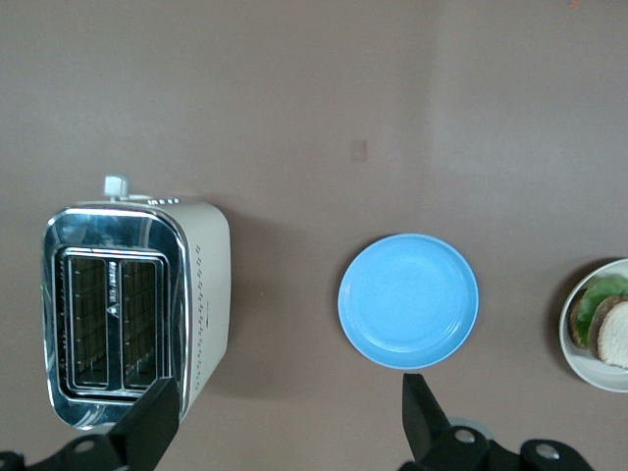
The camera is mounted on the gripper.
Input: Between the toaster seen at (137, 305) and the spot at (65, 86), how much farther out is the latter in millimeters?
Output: 112mm
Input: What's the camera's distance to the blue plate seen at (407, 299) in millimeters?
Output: 555mm
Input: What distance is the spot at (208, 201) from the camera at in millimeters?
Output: 550mm
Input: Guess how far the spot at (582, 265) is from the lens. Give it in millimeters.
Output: 550mm
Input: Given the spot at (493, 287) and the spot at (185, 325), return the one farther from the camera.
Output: The spot at (493, 287)
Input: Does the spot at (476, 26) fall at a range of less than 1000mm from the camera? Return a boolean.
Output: True
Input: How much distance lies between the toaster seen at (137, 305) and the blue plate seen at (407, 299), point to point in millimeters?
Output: 358mm
